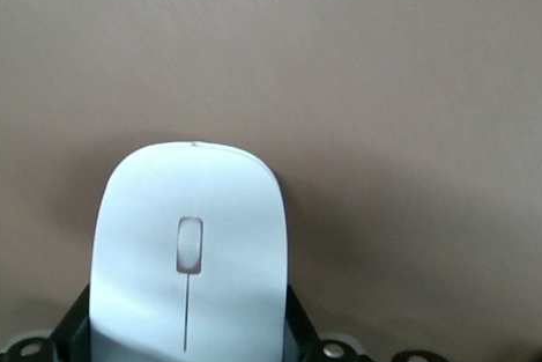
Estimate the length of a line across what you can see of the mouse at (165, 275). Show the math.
Actual size ≈ 5.8 cm
Opposite edges: (90, 275), (286, 275)
Apparent size = 286 - 90 = 196 px
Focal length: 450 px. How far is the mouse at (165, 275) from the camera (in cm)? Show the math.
Depth = focal length · actual size / apparent size = 450 · 5.8 / 196 = 13.3 cm
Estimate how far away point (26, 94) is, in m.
0.157
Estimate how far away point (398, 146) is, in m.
0.149
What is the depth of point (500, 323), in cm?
15.2
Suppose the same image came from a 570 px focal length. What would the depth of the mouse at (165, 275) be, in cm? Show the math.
Depth = focal length · actual size / apparent size = 570 · 5.8 / 196 = 16.9 cm
